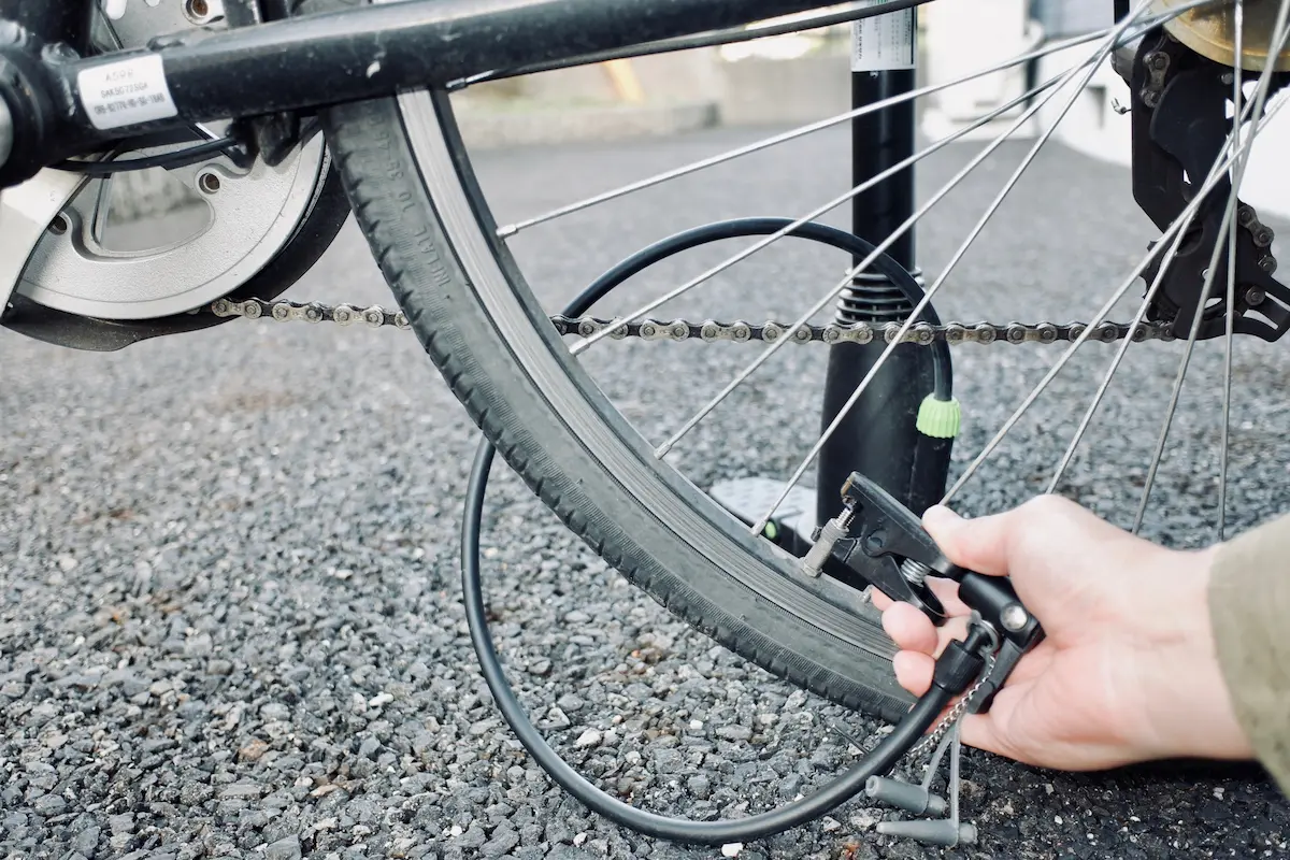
checking depth order, the bicycle spoke at pixel (837, 118) or the bicycle chain nearer the camera? Answer: The bicycle spoke
How wide should I open the fingers to get around the bicycle chain, in mm? Answer: 7 mm
What does the bicycle spoke at pixel (837, 118) measure lengthwise, in mm? Answer: 248 mm
